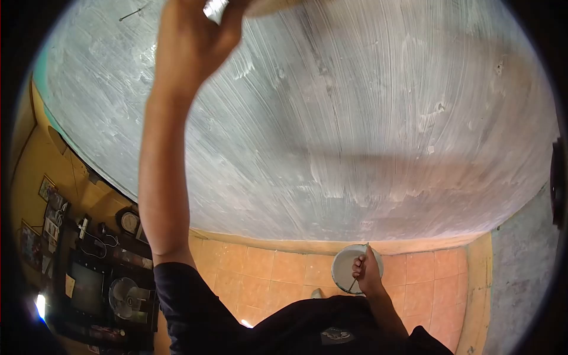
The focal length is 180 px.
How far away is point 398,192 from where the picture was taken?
0.51 metres

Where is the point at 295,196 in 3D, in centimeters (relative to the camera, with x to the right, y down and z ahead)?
(3.0, 4.6, 63.3)

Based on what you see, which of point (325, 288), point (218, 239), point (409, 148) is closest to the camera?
point (409, 148)

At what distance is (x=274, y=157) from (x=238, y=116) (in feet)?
0.49

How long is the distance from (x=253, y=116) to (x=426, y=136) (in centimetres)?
38.1

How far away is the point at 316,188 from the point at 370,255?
263mm

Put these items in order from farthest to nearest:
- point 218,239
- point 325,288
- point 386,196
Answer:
point 218,239 > point 325,288 > point 386,196

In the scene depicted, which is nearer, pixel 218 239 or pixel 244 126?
pixel 244 126

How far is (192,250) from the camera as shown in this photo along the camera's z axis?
1.81m

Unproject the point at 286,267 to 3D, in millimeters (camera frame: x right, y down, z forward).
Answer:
(-7, 757, 1520)

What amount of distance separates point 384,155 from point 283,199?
1.299 ft

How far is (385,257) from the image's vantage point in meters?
1.35

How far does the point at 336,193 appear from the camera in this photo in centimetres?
57.5

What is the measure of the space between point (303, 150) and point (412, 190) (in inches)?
15.13

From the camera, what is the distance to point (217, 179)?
23.86 inches

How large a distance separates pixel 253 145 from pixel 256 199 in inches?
12.38

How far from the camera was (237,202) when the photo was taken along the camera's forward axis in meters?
0.77

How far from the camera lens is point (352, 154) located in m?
0.40

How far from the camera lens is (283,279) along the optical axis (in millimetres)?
1451

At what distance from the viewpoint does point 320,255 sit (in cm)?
149.2

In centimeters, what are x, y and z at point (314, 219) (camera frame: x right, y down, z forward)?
(12.3, 16.3, 80.7)

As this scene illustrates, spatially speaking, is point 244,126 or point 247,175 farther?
point 247,175
